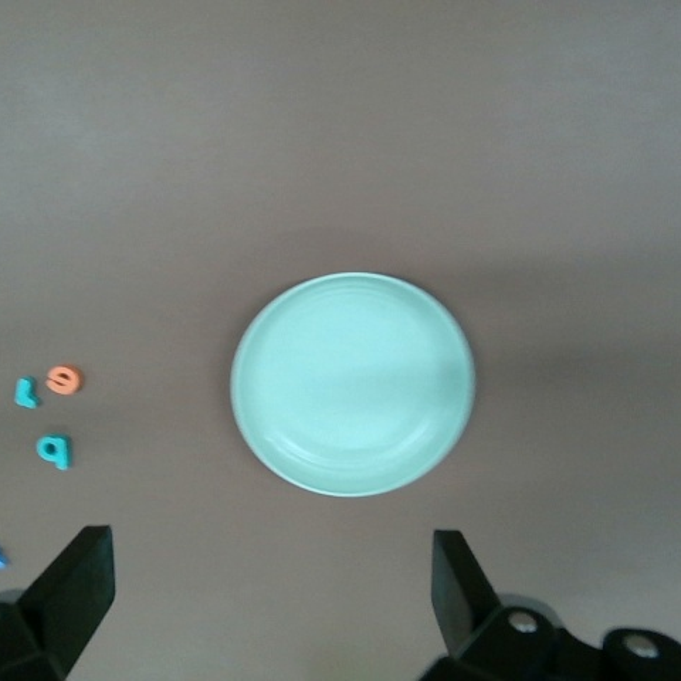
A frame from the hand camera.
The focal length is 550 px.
[request] For a two-finger grasp, how wide is the blue plate?
(A) 201 millimetres
(B) 302 millimetres
[reply] (A)
